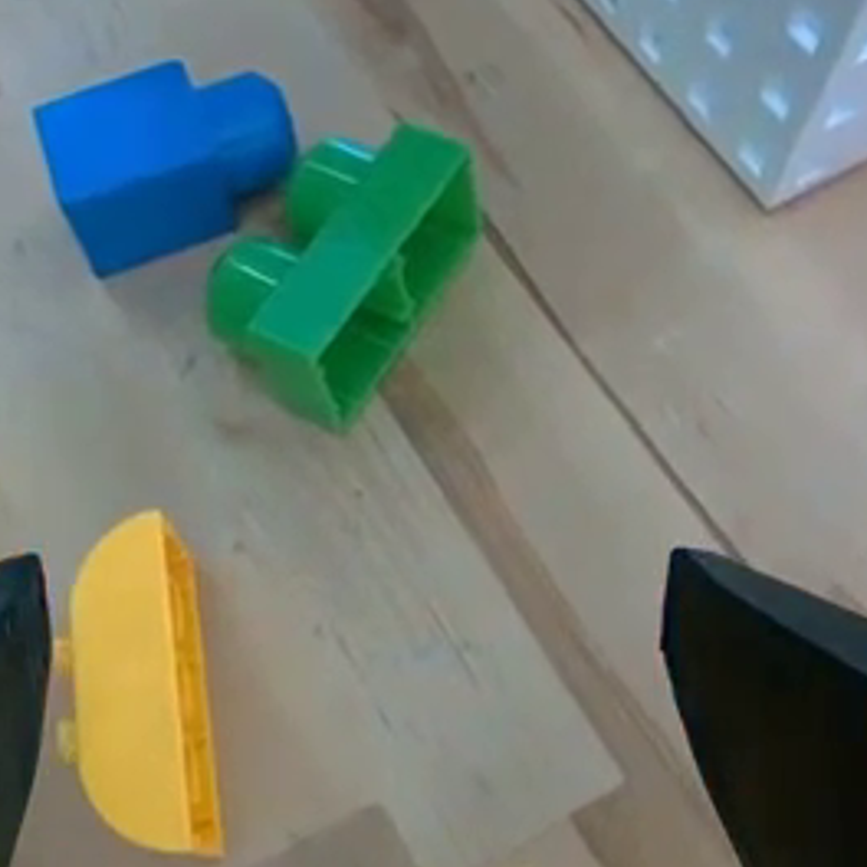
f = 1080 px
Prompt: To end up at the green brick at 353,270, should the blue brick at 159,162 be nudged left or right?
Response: Right.

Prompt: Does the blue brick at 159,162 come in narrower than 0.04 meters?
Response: No.

